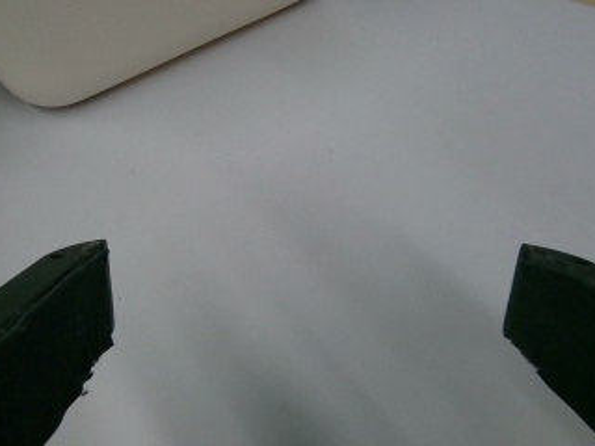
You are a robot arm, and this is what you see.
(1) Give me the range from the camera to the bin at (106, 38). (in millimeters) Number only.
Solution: 220
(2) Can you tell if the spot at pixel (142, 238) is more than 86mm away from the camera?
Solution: yes
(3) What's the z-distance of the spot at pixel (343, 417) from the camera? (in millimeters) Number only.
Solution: 136
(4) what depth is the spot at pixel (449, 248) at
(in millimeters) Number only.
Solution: 176
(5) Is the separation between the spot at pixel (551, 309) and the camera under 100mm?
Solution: yes
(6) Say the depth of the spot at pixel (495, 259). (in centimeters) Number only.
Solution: 17.3
